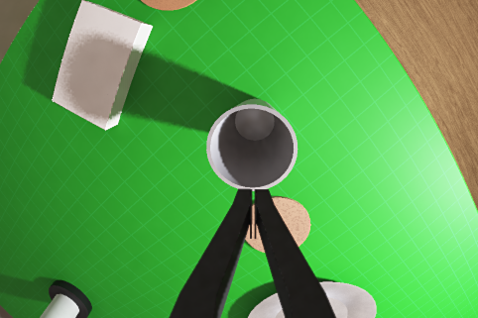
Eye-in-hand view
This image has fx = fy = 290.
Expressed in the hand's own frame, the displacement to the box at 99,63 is 16.2 centimetres to the left, 7.4 centimetres up and 13.5 centimetres forward.
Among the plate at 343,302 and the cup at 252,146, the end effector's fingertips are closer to the cup.
